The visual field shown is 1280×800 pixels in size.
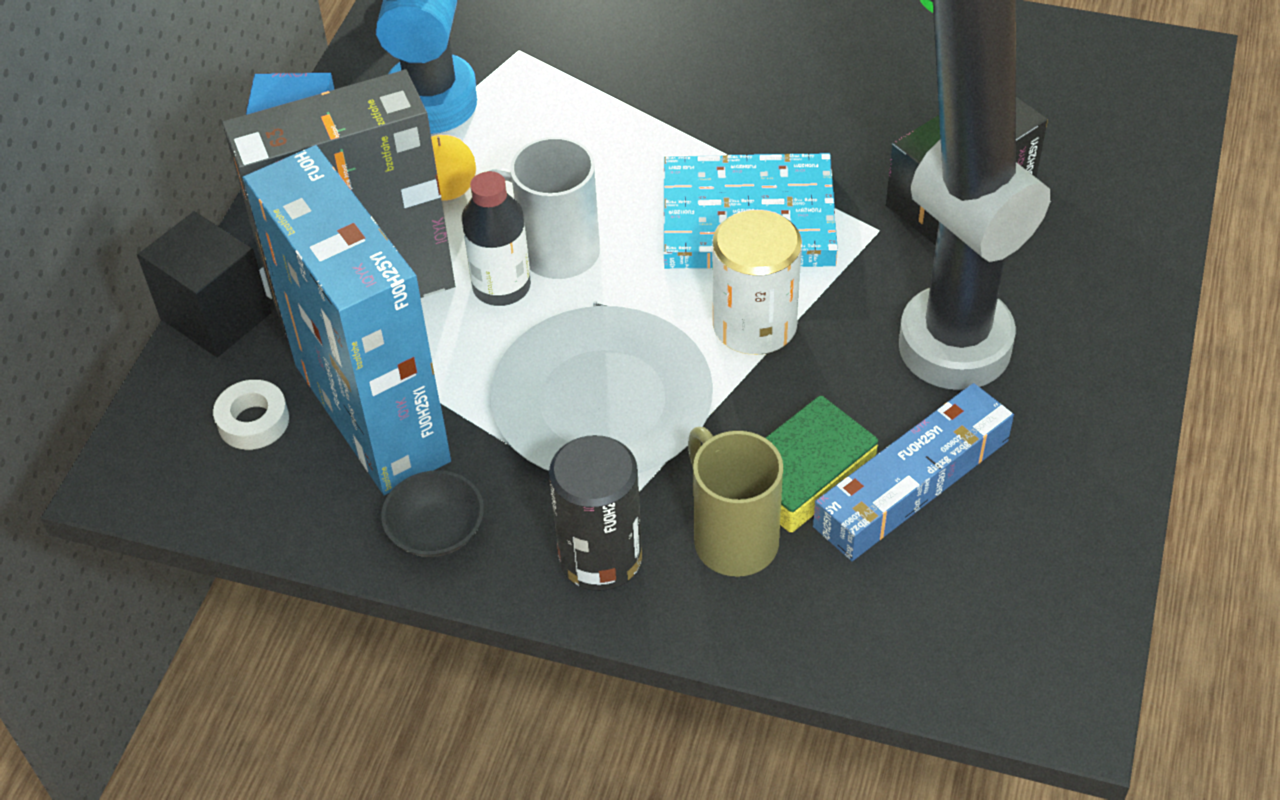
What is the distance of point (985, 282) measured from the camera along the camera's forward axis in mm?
1447

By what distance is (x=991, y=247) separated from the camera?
4.550 ft

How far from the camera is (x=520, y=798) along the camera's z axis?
2.02 m

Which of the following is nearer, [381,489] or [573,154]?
[381,489]

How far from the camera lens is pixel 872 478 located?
1424 millimetres

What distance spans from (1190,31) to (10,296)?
46.00 inches

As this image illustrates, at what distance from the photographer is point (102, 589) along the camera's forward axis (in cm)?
193.2

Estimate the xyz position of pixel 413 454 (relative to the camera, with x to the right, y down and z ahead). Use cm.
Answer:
(-18.3, 4.4, 145.7)

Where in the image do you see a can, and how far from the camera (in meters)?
(596, 512), 1.323 meters

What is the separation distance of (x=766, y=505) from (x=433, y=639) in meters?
0.89

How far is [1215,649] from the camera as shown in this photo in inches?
82.95

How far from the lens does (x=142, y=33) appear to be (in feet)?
5.80

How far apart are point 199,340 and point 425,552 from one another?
1.054ft

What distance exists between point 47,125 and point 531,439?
0.55m

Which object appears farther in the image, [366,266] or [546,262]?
[546,262]

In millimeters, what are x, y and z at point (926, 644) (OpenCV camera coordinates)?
(218, 186, 1372)

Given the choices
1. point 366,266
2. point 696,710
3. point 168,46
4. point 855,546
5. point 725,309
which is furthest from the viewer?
point 696,710

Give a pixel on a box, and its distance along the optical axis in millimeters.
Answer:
(744, 188), 1648 millimeters

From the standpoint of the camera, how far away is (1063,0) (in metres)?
2.84
